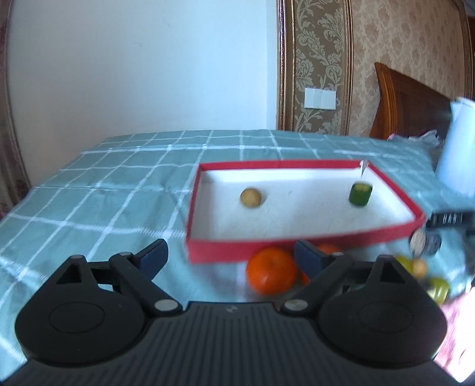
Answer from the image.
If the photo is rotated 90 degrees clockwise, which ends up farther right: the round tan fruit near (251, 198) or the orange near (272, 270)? The round tan fruit
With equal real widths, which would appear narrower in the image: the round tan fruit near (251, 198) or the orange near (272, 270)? The round tan fruit
